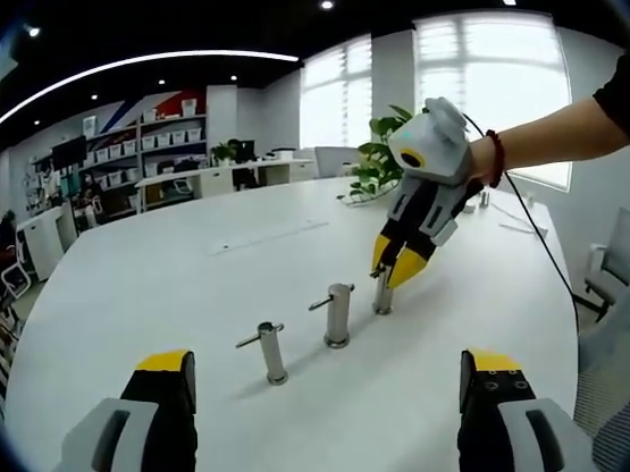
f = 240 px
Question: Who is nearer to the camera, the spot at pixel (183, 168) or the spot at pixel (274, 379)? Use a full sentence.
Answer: Depth-wise, of the spot at pixel (183, 168) and the spot at pixel (274, 379), the nearer is the spot at pixel (274, 379).

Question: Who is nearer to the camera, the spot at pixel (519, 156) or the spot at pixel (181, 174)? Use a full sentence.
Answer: Depth-wise, of the spot at pixel (519, 156) and the spot at pixel (181, 174), the nearer is the spot at pixel (519, 156).

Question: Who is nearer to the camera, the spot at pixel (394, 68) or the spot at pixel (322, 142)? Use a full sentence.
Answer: Depth-wise, of the spot at pixel (394, 68) and the spot at pixel (322, 142), the nearer is the spot at pixel (394, 68).

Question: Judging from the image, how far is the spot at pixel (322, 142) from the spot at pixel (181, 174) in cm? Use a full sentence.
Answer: The actual distance between the spot at pixel (322, 142) and the spot at pixel (181, 174) is close to 233 cm.

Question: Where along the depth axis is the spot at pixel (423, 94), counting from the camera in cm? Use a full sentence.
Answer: By my estimate, the spot at pixel (423, 94) is 219 cm from the camera.

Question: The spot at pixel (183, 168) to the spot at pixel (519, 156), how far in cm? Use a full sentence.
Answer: The Euclidean distance from the spot at pixel (183, 168) to the spot at pixel (519, 156) measures 384 cm.

